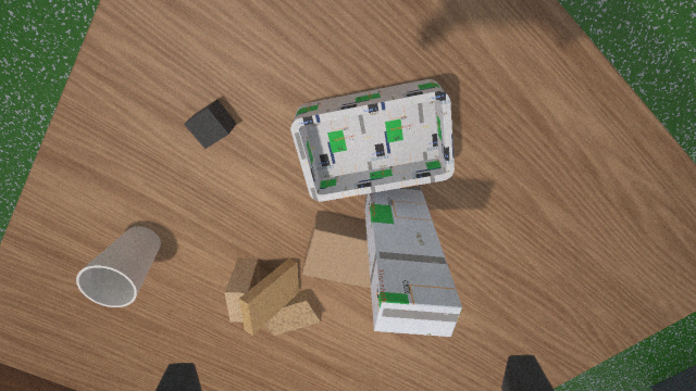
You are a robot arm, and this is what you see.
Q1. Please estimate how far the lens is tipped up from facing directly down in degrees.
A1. 31

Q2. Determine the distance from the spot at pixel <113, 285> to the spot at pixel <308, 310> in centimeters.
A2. 27

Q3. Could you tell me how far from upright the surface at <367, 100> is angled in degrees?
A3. 1

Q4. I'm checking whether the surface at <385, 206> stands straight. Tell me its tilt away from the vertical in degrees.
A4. 0

